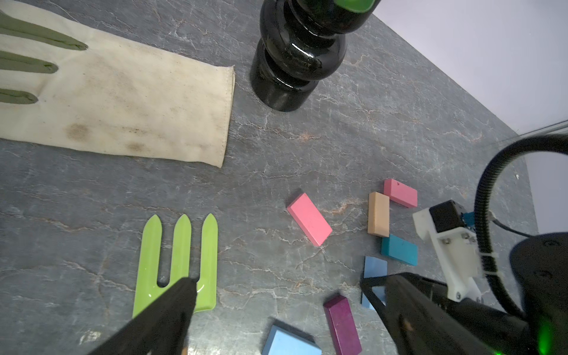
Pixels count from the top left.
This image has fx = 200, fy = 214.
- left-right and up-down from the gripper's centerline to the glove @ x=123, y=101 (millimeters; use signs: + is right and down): [-170, -58]
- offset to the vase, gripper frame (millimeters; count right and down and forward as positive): [10, -93, 176]
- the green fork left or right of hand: left
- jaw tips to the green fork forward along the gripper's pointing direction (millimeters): 79
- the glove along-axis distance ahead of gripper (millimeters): 156
